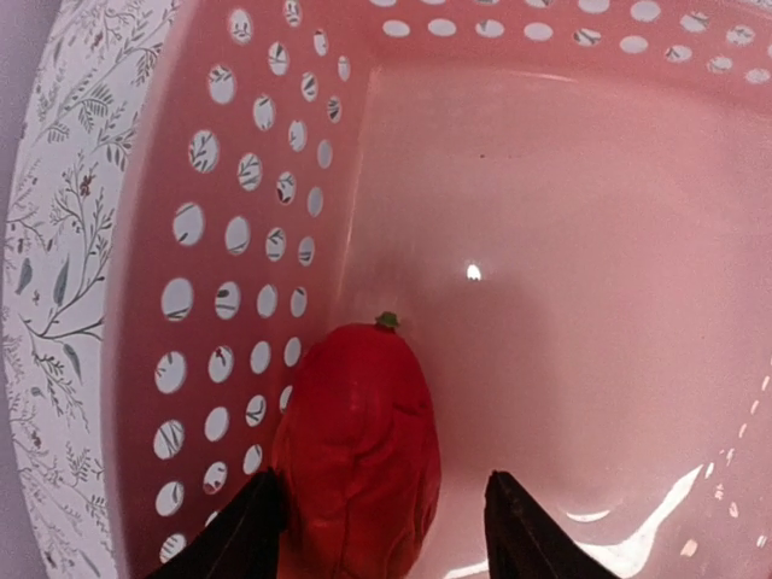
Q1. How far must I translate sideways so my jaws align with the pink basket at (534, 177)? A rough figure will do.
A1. 5 cm to the right, more or less.

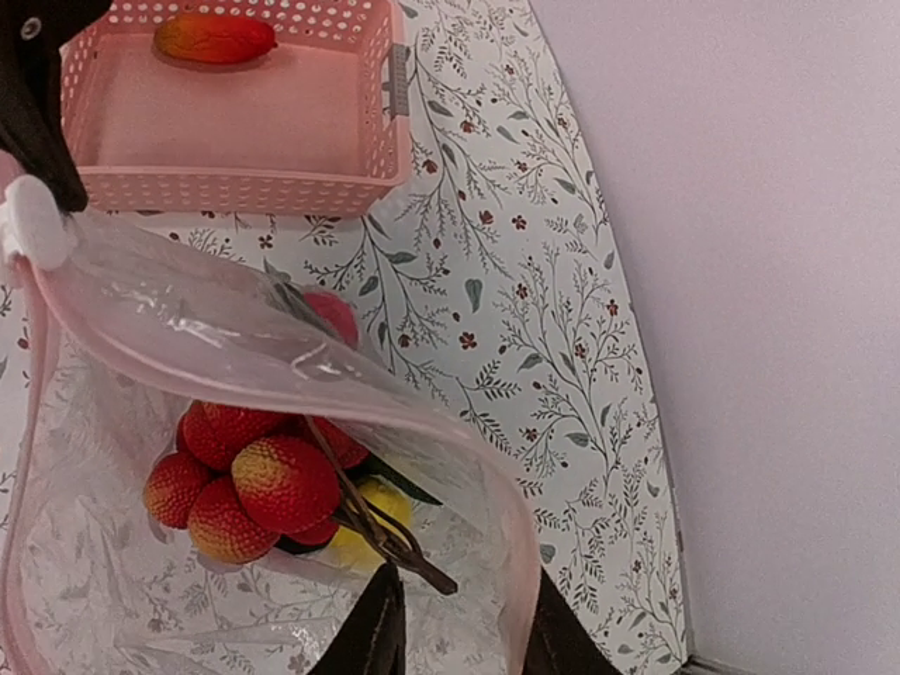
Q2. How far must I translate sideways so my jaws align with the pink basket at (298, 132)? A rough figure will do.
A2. 14 cm to the left, more or less.

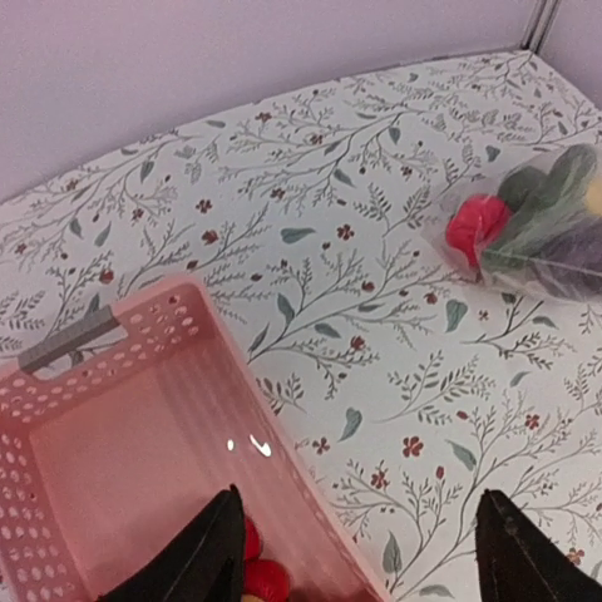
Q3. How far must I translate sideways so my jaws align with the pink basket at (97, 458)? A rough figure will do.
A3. 20 cm to the left, more or less.

